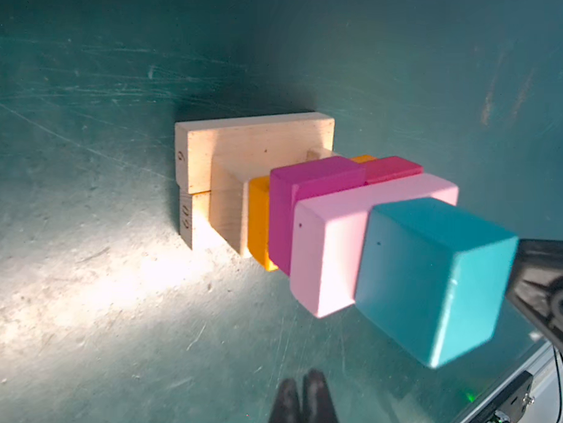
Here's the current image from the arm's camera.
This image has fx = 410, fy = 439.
What would you say the width of the teal cube is? Use cm. A rough figure will do.
4 cm.
What depth does the camera see the teal cube at?
[1] 52 cm
[2] 17 cm
[3] 10 cm
[4] 30 cm
3
